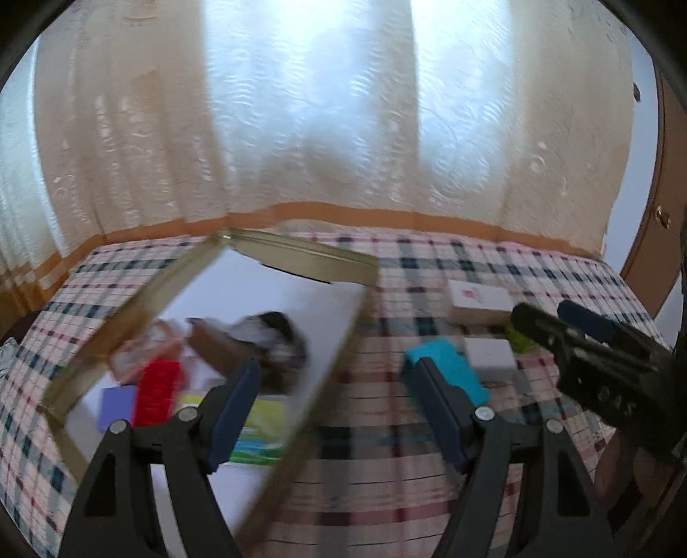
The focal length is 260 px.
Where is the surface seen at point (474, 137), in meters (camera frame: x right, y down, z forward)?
(0.184, -0.208, 0.270)

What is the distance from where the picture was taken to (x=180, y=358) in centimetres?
19.6

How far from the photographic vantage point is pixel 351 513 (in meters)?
0.119

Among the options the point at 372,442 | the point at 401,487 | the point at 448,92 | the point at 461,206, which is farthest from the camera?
the point at 461,206

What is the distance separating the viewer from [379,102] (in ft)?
0.824

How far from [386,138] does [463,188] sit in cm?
13.6

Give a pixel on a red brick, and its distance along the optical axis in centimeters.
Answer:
(157, 391), 14.9 centimeters

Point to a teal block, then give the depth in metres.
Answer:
(451,365), 0.172 metres

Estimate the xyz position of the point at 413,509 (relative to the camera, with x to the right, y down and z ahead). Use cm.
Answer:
(4.9, 13.6, 11.8)

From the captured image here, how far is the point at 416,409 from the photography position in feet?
0.583

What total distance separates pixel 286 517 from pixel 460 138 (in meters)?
0.426

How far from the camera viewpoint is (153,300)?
0.712 ft

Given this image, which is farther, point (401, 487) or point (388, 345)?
point (388, 345)

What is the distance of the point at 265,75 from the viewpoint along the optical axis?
0.240 m

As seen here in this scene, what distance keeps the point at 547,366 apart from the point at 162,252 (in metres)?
0.530

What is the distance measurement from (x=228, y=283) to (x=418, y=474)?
255 millimetres

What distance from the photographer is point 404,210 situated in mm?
360

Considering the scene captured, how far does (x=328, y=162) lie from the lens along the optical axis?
0.330m

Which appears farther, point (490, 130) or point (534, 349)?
point (490, 130)
